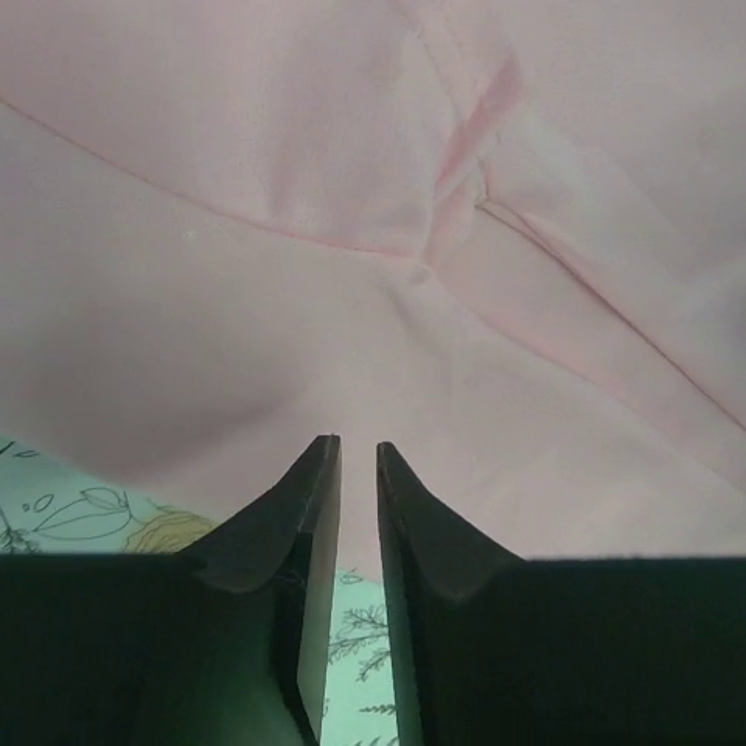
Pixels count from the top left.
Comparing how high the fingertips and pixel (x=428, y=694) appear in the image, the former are higher.
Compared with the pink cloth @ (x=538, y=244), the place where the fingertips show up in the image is lower.
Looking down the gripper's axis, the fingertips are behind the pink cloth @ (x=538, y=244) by 75 mm.
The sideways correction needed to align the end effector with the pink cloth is 58 mm right.
